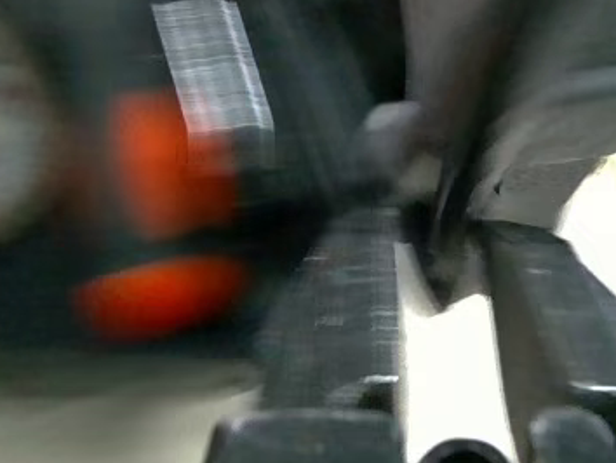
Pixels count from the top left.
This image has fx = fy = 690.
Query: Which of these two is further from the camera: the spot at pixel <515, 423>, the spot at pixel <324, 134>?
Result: spot at pixel <324, 134>
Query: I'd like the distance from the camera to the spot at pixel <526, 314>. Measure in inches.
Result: 3.0
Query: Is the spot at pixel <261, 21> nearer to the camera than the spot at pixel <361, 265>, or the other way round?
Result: spot at pixel <361, 265>
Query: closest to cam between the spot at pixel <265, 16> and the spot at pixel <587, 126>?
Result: spot at pixel <587, 126>
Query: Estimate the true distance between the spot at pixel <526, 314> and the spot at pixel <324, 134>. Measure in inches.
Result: 2.2
